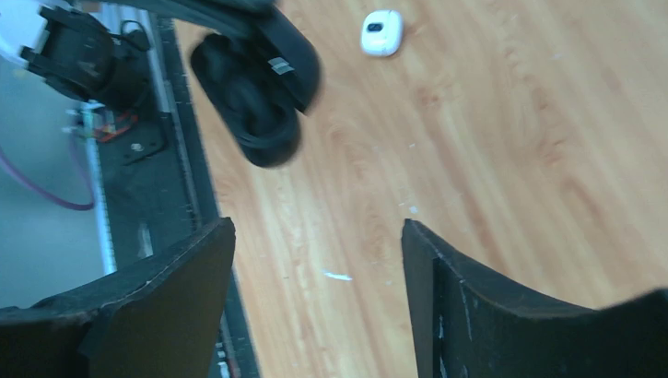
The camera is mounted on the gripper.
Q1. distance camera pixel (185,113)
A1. 52.4 centimeters

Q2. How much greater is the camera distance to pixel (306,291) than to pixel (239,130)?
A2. 29.8 centimeters

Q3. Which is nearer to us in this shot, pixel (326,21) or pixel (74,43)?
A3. Pixel (74,43)

